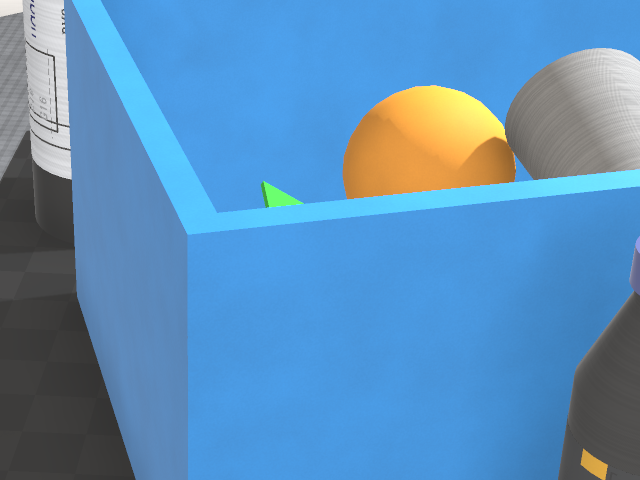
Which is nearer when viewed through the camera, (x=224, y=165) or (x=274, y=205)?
(x=274, y=205)

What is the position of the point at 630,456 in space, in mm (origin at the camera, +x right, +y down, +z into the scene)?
(99, 69, 443)

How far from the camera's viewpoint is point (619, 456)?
0.445m

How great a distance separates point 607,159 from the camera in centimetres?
56.2

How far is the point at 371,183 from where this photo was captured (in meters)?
0.612

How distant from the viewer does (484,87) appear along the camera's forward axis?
73.1 cm

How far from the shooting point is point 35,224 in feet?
2.614

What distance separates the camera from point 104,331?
0.639m

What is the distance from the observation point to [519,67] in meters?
0.732

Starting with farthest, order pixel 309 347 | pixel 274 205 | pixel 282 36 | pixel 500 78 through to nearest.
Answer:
1. pixel 500 78
2. pixel 282 36
3. pixel 274 205
4. pixel 309 347

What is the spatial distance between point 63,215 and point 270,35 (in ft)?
0.571

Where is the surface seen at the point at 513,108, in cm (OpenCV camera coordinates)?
(8.5, -5.7, 60.5)

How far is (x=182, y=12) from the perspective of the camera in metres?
0.660

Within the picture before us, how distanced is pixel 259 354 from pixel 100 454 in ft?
0.576

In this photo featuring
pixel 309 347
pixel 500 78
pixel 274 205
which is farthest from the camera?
pixel 500 78

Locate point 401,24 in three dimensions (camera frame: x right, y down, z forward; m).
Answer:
(0.041, -0.109, 0.699)

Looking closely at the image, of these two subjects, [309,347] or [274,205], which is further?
[274,205]

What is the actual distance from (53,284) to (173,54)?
0.150 metres

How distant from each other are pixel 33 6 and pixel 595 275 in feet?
1.208

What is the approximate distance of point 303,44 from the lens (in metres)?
0.687

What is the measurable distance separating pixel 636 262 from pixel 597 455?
0.066 meters

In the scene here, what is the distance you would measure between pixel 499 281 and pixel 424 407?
5.4 centimetres

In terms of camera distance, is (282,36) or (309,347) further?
(282,36)
